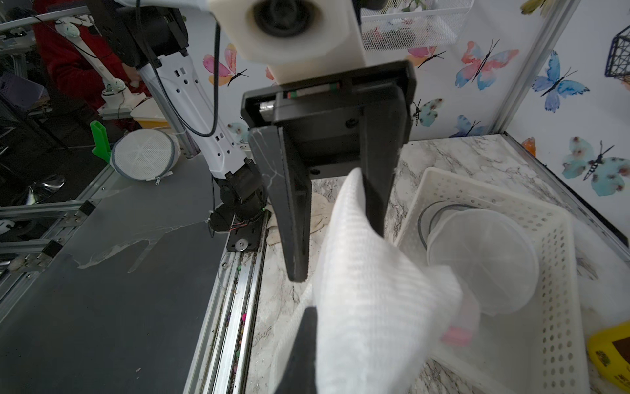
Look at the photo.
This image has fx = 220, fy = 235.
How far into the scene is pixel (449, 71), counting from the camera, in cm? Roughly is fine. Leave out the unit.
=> 64
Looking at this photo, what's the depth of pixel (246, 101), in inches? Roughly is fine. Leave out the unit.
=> 5
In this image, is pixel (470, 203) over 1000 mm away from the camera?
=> no
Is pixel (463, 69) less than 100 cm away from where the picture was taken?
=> yes
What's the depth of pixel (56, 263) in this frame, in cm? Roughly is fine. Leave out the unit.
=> 51
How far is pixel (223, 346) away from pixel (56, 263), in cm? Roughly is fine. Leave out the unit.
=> 47
